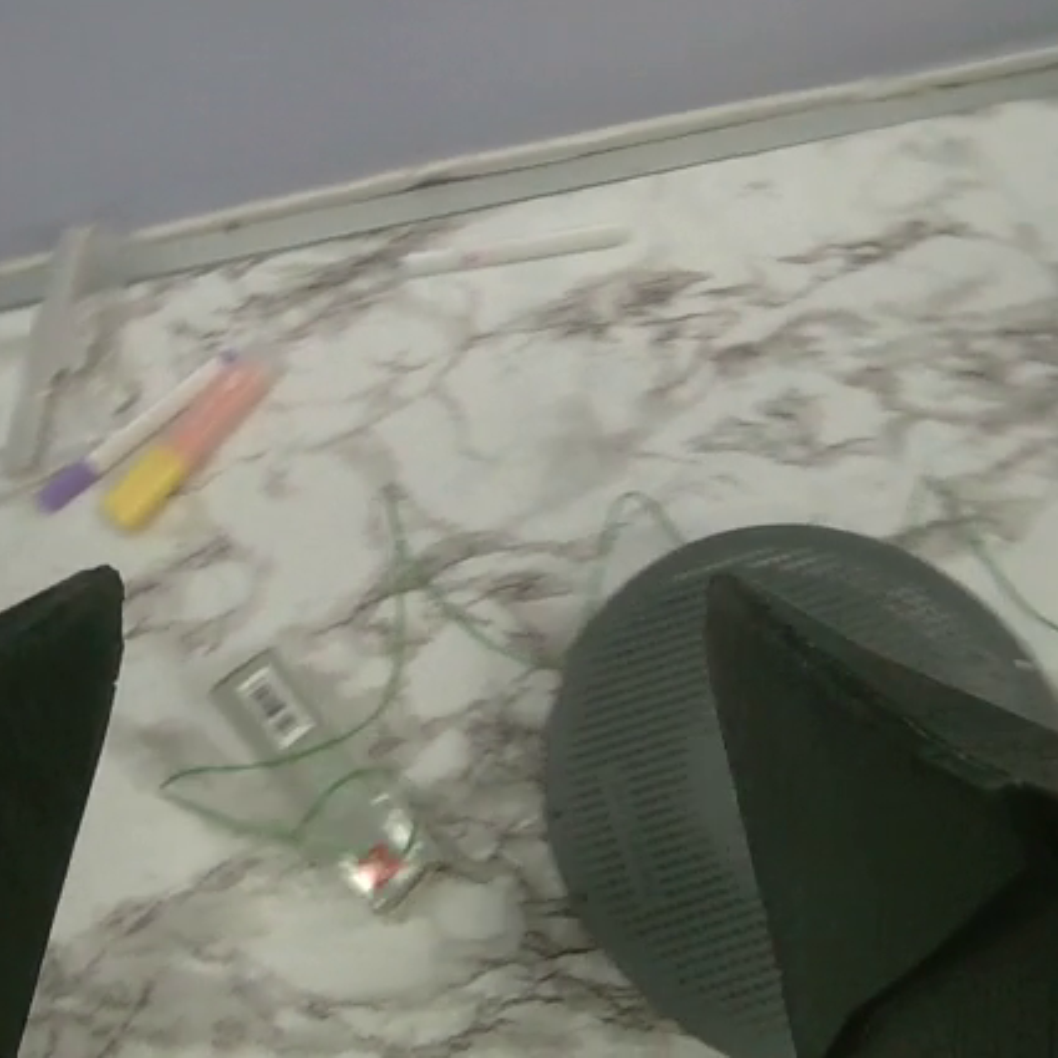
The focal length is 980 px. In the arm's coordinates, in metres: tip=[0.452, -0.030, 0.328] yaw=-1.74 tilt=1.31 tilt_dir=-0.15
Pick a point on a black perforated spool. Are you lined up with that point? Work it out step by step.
Black perforated spool: pixel (643, 822)
Spot straight below the gripper: (488, 809)
Gap right in the image ≈ 0.060 m
Gap up in the image ≈ -0.012 m
Image right, in the arm's axes = (cos(yaw), sin(yaw)) = (cos(-1.74), sin(-1.74)) = (-0.168, -0.986)
Image up, in the arm's axes = (-sin(yaw), cos(yaw)) = (0.986, -0.168)
Move = gap right × image right + gap up × image up = 0.060 × (-0.168, -0.986) + (-0.012) × (0.986, -0.168) = (-0.022, -0.057) m
Goal = tip + move = (0.452, -0.030) + (-0.022, -0.057) = (0.430, -0.087) m
Distance to move = √((-0.022)² + (-0.057)²) = 0.061 m
Lined up (within 0.02 m)? 0.061 ≥ 0.02, so no
